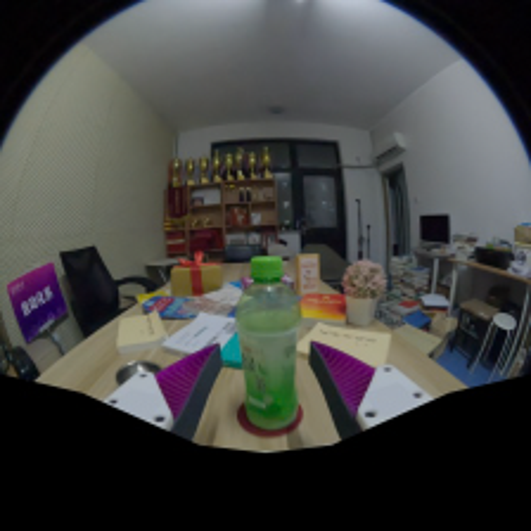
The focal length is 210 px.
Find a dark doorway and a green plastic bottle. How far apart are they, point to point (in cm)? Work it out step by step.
Dark doorway: pixel (316, 190), depth ≈ 337.9 cm
Green plastic bottle: pixel (271, 352), depth ≈ 15.5 cm
Offset across the image ≈ 159.9 cm
Depth offset = 337.9 - 15.5 = 322.4 cm
Total distance = √(offset across the image² + depth offset²) = √(159.9² + 322.4²) = 359.9 cm
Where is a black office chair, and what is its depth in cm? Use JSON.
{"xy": [100, 288], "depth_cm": 115.3}
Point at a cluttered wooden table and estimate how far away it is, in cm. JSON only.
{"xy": [107, 356], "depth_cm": 30.9}
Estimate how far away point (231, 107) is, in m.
2.462
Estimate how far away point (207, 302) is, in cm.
65.6
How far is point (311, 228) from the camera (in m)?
3.481
